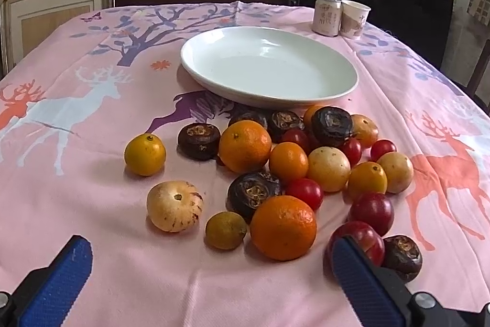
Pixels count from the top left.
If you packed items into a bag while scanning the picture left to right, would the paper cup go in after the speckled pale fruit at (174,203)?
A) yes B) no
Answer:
A) yes
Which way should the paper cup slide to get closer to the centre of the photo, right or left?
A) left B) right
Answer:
A) left
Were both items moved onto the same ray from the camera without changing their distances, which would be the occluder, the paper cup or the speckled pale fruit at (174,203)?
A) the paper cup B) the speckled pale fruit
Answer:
B) the speckled pale fruit
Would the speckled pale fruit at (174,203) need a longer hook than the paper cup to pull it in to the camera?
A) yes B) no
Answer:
B) no
